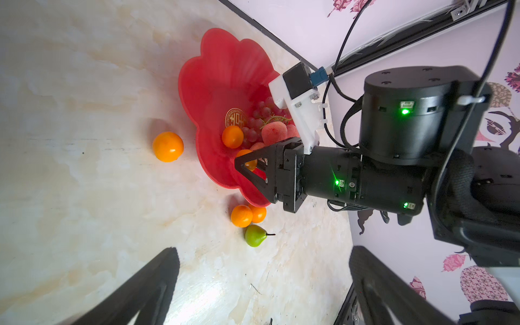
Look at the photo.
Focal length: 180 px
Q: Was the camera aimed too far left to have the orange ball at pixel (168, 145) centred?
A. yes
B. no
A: B.
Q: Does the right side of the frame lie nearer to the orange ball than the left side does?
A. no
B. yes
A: A.
